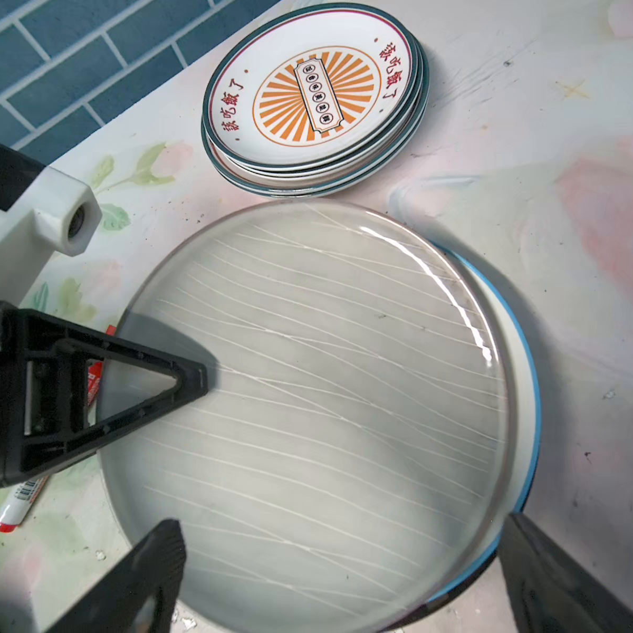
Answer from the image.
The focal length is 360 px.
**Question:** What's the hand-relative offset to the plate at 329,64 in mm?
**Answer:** left: 2 mm, up: 144 mm, forward: 319 mm

